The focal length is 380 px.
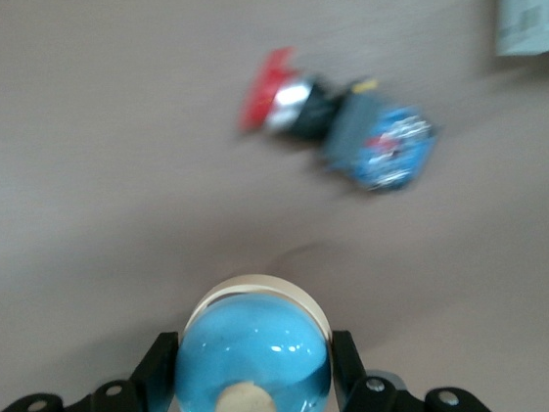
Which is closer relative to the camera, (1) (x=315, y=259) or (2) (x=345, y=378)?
(2) (x=345, y=378)

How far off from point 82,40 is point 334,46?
11.9cm

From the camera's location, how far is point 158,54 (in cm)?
18.0

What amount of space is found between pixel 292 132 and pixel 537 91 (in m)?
0.13

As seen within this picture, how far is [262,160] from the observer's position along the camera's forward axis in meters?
0.19

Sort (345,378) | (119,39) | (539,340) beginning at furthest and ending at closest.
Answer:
(539,340) > (119,39) > (345,378)

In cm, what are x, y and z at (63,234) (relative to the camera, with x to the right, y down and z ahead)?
(-10.6, 1.4, 19.0)

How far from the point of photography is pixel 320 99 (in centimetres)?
15.9

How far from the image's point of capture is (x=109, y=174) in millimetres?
187

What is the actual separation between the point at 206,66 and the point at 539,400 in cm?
25.1

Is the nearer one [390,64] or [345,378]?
[345,378]

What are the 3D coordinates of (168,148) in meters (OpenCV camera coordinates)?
(-0.052, -0.028, 0.185)

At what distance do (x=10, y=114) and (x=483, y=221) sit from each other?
0.791ft

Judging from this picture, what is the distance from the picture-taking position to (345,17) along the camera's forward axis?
179mm

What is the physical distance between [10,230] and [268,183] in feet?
0.43

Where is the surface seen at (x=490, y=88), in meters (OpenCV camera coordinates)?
(0.106, -0.057, 0.183)

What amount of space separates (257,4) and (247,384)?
0.16m

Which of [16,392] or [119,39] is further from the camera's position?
[16,392]

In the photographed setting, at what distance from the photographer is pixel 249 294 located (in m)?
0.13

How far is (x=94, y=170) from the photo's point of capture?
0.612 ft

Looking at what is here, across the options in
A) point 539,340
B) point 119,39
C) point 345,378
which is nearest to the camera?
point 345,378

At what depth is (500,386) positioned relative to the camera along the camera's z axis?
203 mm

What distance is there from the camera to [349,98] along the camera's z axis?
0.16 m
